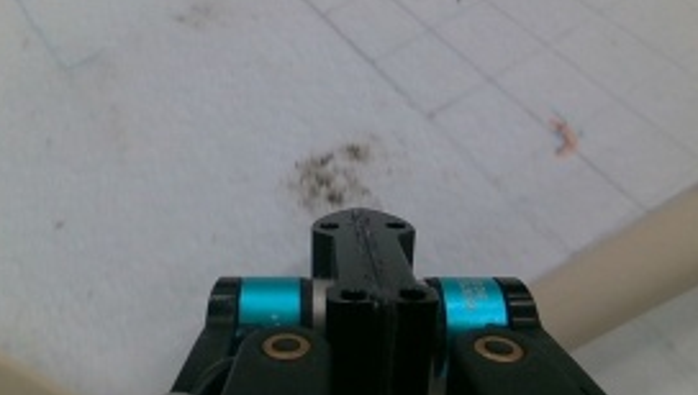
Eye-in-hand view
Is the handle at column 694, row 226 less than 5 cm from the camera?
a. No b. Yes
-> a.
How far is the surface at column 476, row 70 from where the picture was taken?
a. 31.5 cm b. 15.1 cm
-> b.
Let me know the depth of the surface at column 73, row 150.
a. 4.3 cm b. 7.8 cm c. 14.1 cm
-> c.
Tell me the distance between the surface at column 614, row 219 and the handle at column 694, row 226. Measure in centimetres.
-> 1.9 cm
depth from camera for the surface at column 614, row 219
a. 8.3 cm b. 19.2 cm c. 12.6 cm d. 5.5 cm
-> c.
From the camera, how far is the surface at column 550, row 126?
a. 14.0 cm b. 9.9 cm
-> a.
